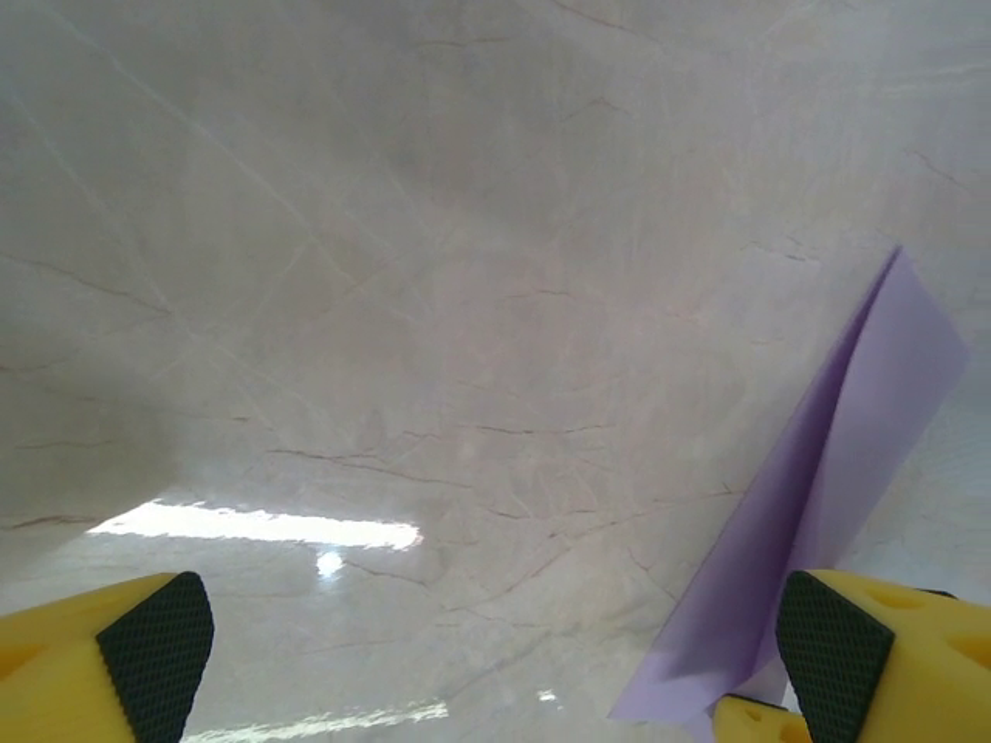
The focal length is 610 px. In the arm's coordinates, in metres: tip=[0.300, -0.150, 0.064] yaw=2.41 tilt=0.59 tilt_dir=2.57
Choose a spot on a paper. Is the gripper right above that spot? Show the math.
Paper: at (895, 362)
Where the gripper would land: (368, 473)
Gap right in the image: about 0.224 m
Gap up in the image: about -0.019 m (as if seen from straight overhead; perspective puts the point's pixel above the landing spot)
Image right, in the arm's axes = (cos(yaw), sin(yaw)) = (cos(2.41), sin(2.41)) = (-0.744, 0.668)
Image up, in the arm's axes = (-sin(yaw), cos(yaw)) = (-0.668, -0.744)
Move = gap right * image right + gap up * image up = 0.224 * (-0.744, 0.668) + (-0.019) * (-0.668, -0.744) = (-0.154, 0.164) m
New position = tip + move = (0.300, -0.150) + (-0.154, 0.164) = (0.146, 0.014) m
Distance to move = sqrt((-0.154)^2 + 0.164^2) = 0.225 m
Lined up (within 0.02 m)? 0.225 >= 0.02, so no
